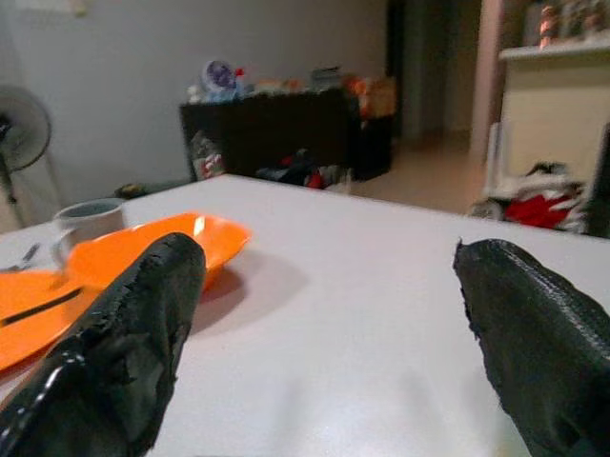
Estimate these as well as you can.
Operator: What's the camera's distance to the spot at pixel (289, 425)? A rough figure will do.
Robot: 27 centimeters.
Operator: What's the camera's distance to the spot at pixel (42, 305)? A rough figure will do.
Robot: 44 centimeters.
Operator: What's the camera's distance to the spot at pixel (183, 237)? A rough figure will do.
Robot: 10 centimeters.
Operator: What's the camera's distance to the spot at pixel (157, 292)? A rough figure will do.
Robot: 7 centimeters.
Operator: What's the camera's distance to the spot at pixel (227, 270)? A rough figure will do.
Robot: 50 centimeters.
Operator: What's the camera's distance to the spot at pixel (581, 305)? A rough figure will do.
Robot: 7 centimeters.
